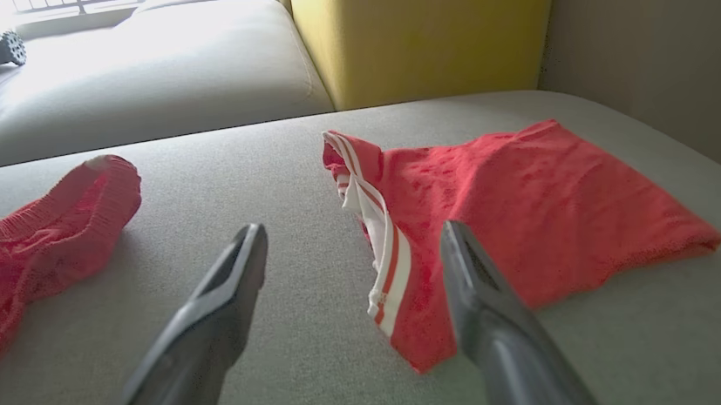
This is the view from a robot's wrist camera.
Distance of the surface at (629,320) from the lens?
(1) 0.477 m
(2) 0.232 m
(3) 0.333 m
(2) 0.232 m
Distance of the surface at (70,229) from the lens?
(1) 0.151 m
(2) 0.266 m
(2) 0.266 m
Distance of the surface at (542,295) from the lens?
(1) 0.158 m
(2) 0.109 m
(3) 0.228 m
(3) 0.228 m
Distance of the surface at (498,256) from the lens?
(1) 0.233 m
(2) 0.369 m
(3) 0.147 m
(1) 0.233 m
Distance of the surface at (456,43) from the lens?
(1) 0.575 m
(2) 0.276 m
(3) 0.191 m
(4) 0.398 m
(1) 0.575 m
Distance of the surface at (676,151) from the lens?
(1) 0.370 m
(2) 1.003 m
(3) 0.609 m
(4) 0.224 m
(1) 0.370 m
